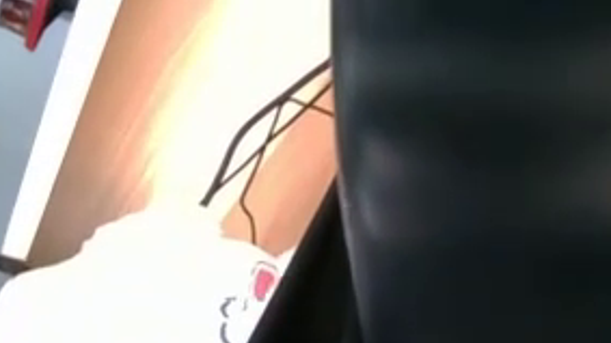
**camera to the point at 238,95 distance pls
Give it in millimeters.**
561 mm.

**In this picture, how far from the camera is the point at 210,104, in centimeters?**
57.5 cm.

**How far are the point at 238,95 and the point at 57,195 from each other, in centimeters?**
14.4 cm.

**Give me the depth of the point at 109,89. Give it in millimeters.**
456 mm.

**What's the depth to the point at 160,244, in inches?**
10.5 in.

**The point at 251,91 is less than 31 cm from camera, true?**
Nope.

